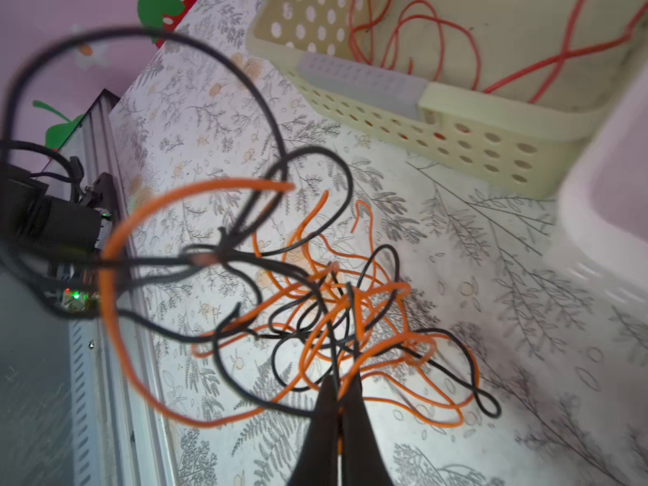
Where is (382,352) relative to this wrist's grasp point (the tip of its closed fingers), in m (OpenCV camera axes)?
(0.032, 0.016, 0.076)

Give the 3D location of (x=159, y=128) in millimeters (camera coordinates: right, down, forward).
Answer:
(-229, -151, 394)

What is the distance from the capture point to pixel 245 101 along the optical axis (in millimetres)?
313

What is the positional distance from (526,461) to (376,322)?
95 millimetres

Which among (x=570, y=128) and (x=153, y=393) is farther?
(x=153, y=393)

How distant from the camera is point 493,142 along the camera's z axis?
124 mm

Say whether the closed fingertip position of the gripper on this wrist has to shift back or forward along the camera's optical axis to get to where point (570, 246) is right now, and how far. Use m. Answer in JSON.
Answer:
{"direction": "back", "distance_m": 0.020}

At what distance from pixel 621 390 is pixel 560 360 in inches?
0.91

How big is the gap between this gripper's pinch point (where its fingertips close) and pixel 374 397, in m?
0.090

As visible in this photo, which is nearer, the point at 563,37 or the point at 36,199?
the point at 563,37

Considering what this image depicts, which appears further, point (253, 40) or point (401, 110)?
point (253, 40)

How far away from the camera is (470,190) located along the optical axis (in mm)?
171

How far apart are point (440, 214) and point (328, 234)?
84 millimetres

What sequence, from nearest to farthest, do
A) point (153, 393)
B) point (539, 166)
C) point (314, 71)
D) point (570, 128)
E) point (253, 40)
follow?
point (570, 128)
point (539, 166)
point (314, 71)
point (253, 40)
point (153, 393)

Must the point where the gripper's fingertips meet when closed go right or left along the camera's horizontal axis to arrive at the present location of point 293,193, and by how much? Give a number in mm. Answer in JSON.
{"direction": "left", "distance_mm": 31}

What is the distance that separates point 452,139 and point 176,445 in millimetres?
302

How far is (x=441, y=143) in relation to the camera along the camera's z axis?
0.155 meters

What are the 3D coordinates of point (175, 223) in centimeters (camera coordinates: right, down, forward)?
(-16.6, -2.1, 31.9)

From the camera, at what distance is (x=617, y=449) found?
115 millimetres

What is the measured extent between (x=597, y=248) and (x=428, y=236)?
107 millimetres

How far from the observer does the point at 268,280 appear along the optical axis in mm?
234

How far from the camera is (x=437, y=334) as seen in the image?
0.527 feet

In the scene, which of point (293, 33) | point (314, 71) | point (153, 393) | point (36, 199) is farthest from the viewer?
point (36, 199)

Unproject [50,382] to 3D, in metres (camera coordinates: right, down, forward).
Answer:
(-0.328, 0.157, 0.354)

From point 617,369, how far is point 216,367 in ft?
0.825

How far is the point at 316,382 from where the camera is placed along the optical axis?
0.190 m

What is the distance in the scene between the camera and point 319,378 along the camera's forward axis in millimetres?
189
